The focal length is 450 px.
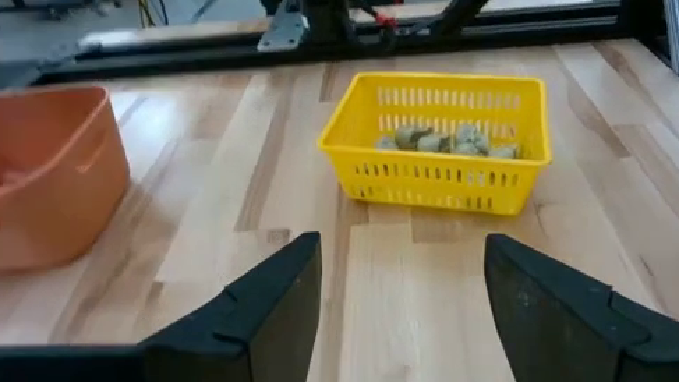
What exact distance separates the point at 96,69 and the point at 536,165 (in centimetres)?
53.9

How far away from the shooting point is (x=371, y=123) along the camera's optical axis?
38.9cm

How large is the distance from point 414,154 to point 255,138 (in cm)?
19.3

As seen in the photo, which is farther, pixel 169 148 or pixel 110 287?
pixel 169 148

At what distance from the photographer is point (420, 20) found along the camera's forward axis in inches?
21.94

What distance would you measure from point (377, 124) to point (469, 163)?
131 millimetres

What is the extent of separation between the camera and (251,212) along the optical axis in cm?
35.1

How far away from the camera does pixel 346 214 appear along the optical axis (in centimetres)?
33.5

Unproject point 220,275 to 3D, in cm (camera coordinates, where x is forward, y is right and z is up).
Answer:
(30.7, -7.8, -5.6)

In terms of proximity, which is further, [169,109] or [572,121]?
[169,109]

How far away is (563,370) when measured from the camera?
0.07m

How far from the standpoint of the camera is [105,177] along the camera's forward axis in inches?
13.89

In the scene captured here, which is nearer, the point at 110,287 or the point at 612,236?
the point at 612,236

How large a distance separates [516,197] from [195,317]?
26.4cm

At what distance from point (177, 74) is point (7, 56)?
3.39 meters

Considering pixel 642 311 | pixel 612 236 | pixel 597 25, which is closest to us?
pixel 642 311

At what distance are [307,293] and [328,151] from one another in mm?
223

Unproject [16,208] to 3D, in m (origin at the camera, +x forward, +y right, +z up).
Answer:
(0.285, -0.197, -0.010)

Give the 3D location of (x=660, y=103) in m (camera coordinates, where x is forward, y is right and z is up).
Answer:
(0.388, 0.290, 0.079)

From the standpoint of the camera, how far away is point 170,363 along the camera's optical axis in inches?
1.59

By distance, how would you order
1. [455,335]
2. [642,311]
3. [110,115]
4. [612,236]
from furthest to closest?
[110,115]
[612,236]
[455,335]
[642,311]

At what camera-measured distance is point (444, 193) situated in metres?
0.31

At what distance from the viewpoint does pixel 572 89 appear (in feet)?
1.40
